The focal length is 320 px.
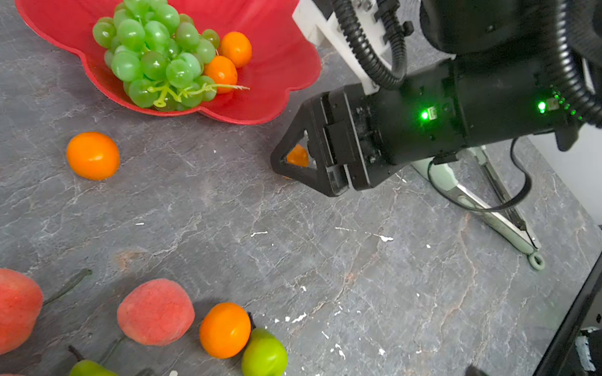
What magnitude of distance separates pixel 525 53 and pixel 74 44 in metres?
0.308

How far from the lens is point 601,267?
45.4cm

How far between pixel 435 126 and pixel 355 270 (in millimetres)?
150

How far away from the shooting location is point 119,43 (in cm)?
24.5

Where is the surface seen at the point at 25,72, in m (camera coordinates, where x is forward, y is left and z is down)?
(0.272, 0.221, -0.087)

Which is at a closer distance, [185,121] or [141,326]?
[141,326]

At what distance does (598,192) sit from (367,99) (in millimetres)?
580

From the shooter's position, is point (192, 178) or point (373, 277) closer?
point (192, 178)

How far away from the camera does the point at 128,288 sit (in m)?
0.226

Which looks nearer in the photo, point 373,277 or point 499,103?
point 499,103

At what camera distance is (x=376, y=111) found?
219 mm

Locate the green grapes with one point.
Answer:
[153,45]

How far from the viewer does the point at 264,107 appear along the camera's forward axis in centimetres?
29.9

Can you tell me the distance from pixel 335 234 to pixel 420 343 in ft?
0.397

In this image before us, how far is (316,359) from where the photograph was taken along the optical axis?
0.249 metres

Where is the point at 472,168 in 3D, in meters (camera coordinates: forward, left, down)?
(0.441, -0.238, -0.024)

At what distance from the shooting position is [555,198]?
1.632 feet

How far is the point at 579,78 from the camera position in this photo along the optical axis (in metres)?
0.142
